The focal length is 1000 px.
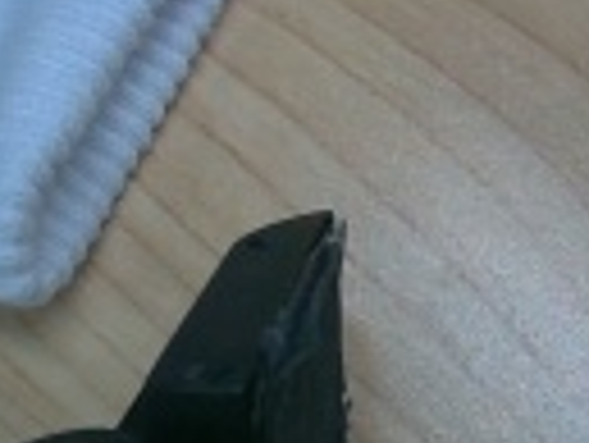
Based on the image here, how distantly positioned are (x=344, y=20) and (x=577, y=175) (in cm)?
3.8

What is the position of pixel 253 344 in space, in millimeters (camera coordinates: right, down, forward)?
(-3, 9, 74)

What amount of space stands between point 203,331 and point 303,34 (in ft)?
0.218

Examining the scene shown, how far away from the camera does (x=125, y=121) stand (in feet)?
0.419

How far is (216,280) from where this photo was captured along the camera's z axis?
0.277 feet

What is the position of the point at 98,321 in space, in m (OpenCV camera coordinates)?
(-0.022, 0.012, 0.124)

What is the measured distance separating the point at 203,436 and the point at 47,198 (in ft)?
0.187

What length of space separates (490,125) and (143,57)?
0.144 feet

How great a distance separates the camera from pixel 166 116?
13.3cm

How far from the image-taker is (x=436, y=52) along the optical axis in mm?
128

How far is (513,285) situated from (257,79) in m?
0.044

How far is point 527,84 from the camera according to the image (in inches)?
4.88

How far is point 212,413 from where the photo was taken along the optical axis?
0.069 m

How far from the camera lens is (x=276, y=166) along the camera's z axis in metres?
0.127

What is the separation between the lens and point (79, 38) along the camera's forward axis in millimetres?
124

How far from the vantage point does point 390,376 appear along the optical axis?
113 millimetres

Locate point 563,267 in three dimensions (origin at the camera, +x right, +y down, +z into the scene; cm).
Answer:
(3.2, 0.5, 11.3)

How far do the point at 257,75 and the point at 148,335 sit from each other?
0.037 metres
